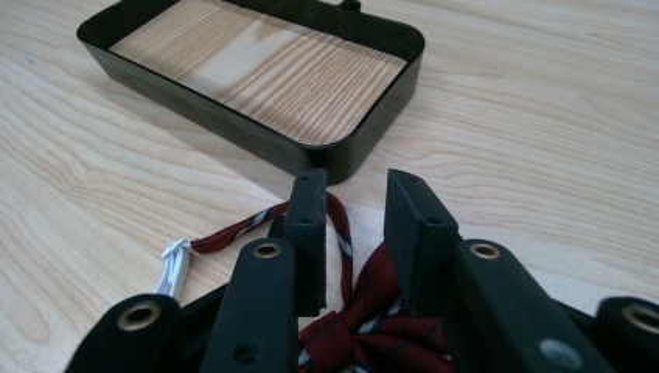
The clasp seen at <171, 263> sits 13.6 cm from the camera.
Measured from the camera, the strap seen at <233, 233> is 14.6 cm away.
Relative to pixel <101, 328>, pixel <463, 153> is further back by 11.5 cm.
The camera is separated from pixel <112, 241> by 15.7 cm.
